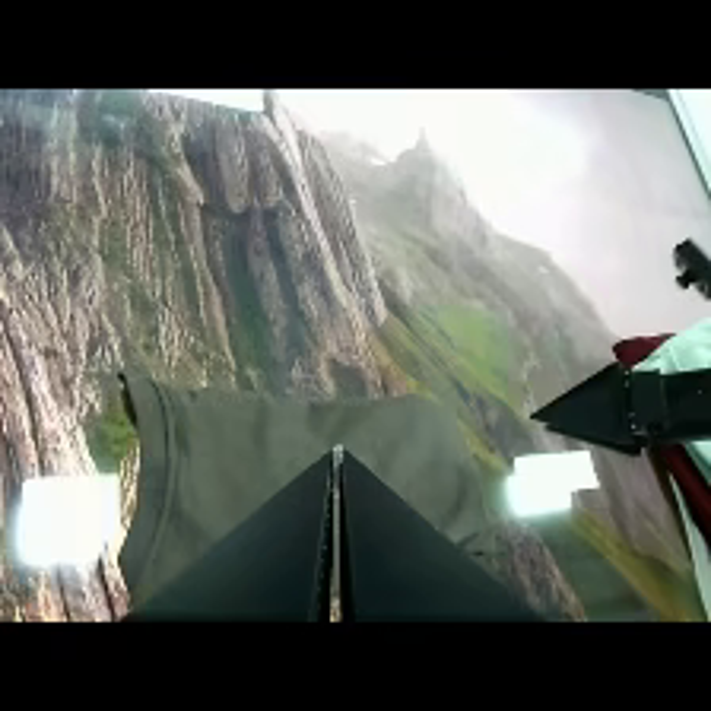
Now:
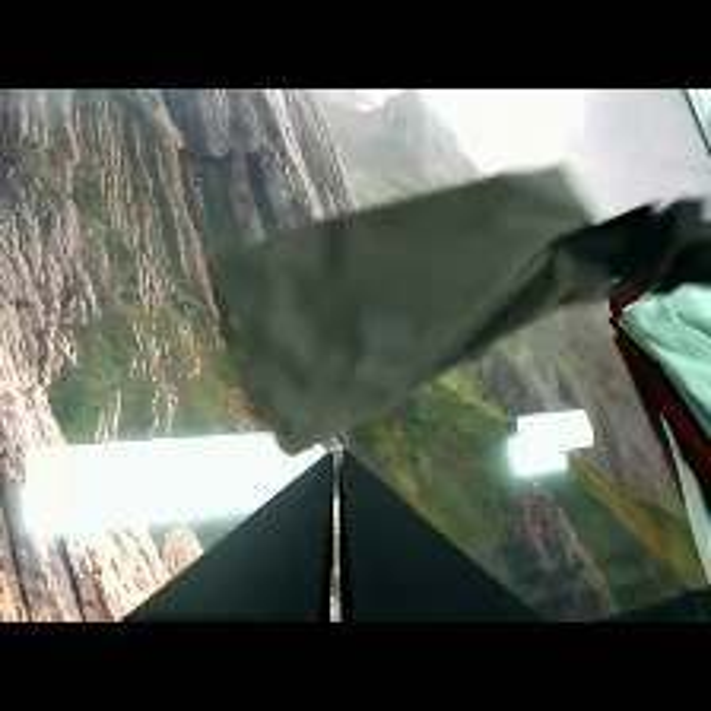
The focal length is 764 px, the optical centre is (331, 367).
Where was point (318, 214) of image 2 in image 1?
[331, 267]
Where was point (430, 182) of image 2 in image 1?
[440, 235]
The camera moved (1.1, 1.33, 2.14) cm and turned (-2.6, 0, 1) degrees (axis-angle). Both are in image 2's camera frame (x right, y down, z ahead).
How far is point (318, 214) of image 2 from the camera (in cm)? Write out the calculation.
Match in image 1: (331, 267)
Lens distortion: small
With the camera's turn undone = (331, 267) rotated by (2.6, 0, -1) degrees = (329, 232)
Parallax in y = 232 - 214 = 18 px
Pixels from centre = 232 - 367 = -135 px
Depth = (focal length * move down - pixels from centre * move ahead) / parallax = (764 * 1.33 - (-135) * 2.14) / 18 = (1016.12 - (-288.9)) / 18 = 1305.02 / 18 = 72.5 cm
